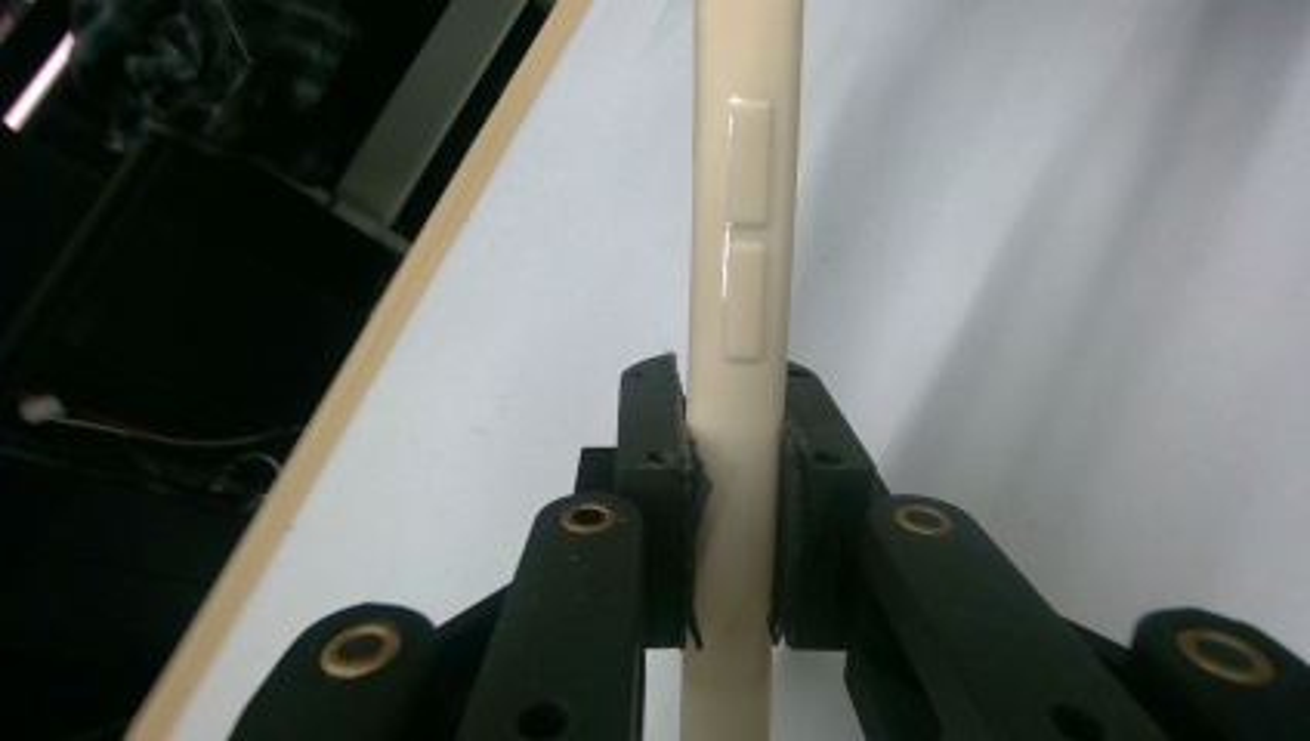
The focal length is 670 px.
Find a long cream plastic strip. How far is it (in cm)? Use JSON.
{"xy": [746, 233], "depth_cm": 8.3}
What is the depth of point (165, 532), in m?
1.053
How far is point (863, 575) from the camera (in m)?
0.079
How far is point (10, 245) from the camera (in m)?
1.082
